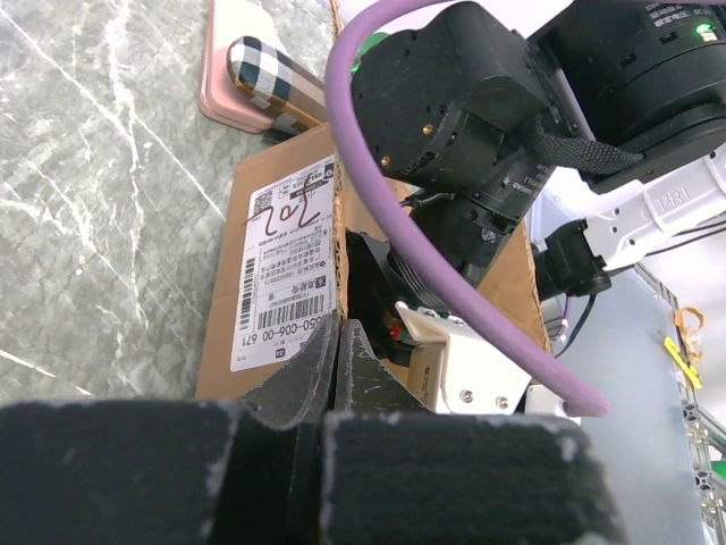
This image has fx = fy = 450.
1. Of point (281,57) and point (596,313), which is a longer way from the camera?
point (596,313)
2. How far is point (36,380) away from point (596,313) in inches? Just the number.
30.1
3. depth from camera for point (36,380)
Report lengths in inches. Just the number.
10.9
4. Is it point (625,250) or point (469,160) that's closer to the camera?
point (469,160)
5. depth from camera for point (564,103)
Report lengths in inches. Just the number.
7.3
